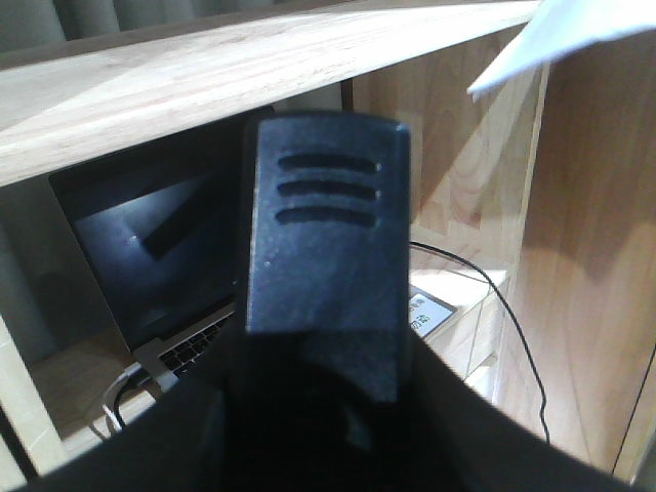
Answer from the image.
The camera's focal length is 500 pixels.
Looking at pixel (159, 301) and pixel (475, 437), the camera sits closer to pixel (475, 437).
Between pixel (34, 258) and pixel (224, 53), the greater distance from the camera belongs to pixel (34, 258).
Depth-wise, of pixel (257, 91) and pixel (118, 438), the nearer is pixel (118, 438).
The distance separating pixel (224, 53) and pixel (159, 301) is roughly 12.8 inches.
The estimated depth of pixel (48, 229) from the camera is 23.6 inches.
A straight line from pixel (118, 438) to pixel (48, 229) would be 23.7 inches long.
